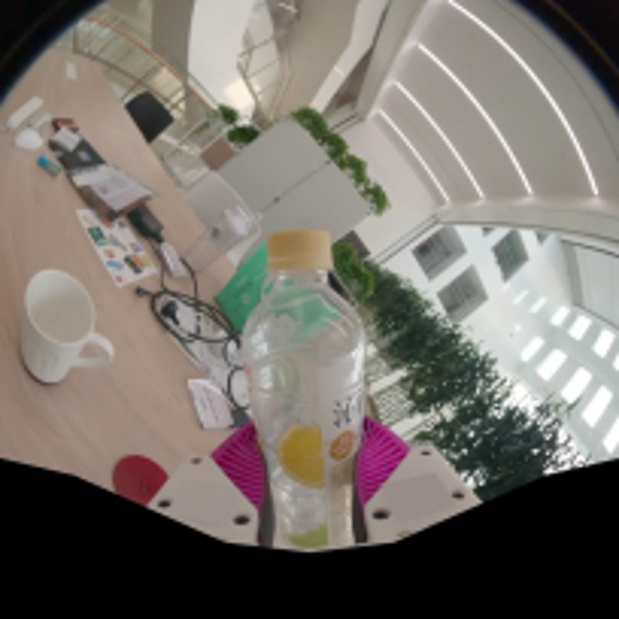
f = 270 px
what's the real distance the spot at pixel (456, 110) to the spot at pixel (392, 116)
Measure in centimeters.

242.3 centimeters

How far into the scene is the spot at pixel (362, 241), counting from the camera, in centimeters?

672.7 centimeters

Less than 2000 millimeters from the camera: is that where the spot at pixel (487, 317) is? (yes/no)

No

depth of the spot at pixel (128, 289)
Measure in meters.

0.405 meters

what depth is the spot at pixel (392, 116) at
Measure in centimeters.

580.0 centimeters

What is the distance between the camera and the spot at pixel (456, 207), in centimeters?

617.2 centimeters

